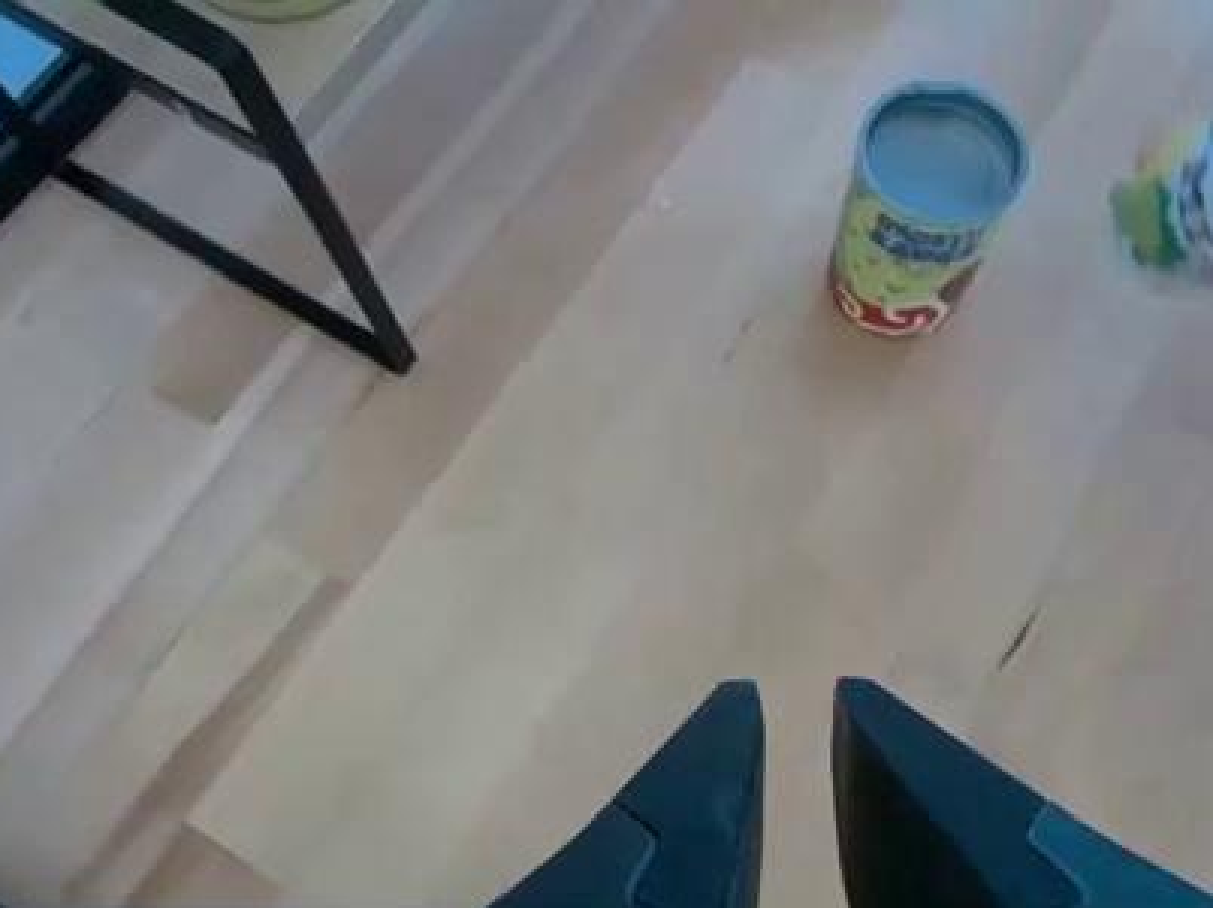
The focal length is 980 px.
Q: Identify whichever of the black frame rail @ 236,64 and the yellow-green can @ 939,176 lies farther from the camera.
Options: the black frame rail | the yellow-green can
A: the yellow-green can
Q: How much is the width of the yellow-green can @ 939,176?
Options: 2 in | 1 in
A: 2 in
Q: Longest side of the yellow-green can @ 939,176 — how long?
Options: 2 in | 4 in | 3 in | 6 in
A: 4 in
Q: What's the spatial distance between the black frame rail @ 236,64 and the yellow-green can @ 939,176?
Options: 16 in | 9 in
A: 9 in
